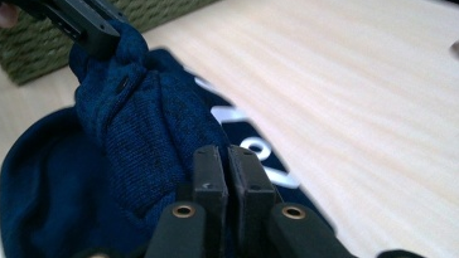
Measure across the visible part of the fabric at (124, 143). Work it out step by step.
Real size ≈ 20.7 cm
Opposite edges: (1, 183), (235, 108)
Apparent size = √((235 − 1)² + (183 − 108)²) = 246 px
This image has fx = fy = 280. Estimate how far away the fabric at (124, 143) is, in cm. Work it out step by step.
Distance = focal length × real size / apparent size = 280 × 20.7 / 246 = 23.6 cm
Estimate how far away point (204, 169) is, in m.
0.083
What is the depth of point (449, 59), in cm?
27.8
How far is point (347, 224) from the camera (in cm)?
18.4
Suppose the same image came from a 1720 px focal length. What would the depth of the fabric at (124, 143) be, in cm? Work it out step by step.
Distance = focal length × real size / apparent size = 1720 × 20.7 / 246 = 144.7 cm
